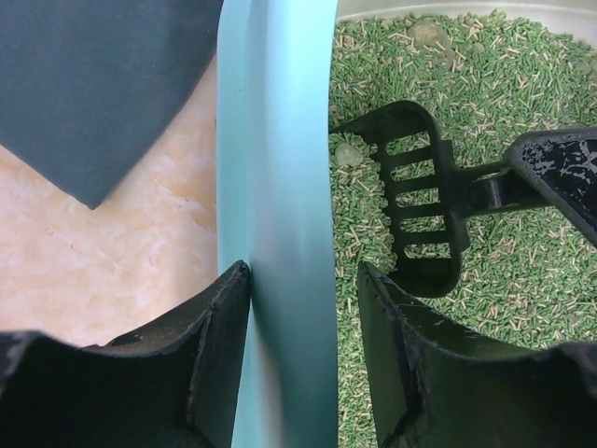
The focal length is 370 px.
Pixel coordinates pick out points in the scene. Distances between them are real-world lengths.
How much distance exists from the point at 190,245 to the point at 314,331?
0.173 metres

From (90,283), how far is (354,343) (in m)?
0.182

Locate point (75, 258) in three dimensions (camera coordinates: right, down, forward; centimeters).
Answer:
(-15.6, 2.3, 24.6)

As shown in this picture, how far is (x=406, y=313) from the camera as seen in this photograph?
0.302 ft

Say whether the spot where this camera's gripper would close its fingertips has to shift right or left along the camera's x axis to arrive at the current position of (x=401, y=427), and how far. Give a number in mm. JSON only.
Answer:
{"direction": "right", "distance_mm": 22}

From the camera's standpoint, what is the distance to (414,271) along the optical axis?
0.216 meters

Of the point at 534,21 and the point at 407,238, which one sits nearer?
the point at 407,238

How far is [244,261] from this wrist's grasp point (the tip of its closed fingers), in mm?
27

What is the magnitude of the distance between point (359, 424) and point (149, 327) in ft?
0.662

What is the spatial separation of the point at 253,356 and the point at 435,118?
197 millimetres

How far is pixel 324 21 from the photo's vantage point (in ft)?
0.313

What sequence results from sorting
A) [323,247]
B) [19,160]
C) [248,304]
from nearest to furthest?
[323,247] < [248,304] < [19,160]

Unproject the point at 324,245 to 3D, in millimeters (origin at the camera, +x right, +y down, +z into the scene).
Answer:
(6, 6, 99)

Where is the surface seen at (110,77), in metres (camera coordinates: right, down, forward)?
(-0.116, -0.089, 0.218)

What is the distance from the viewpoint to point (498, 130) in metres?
0.255

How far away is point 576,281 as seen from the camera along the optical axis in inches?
10.12

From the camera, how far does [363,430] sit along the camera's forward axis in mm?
239

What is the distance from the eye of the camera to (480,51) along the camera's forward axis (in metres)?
0.241

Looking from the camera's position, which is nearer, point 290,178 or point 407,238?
point 290,178

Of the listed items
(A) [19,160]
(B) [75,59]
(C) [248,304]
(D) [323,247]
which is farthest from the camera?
(A) [19,160]

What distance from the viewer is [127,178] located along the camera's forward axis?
0.247 meters

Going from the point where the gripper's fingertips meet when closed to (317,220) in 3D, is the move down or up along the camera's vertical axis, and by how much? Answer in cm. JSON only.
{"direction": "up", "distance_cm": 2.0}

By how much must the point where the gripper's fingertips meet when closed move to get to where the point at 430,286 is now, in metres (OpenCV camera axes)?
(0.069, 0.015, 0.050)

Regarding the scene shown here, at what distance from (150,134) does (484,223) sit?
0.752ft

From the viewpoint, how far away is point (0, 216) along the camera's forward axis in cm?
24.2

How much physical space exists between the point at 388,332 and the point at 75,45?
0.240 meters

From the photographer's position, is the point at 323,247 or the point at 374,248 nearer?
the point at 323,247
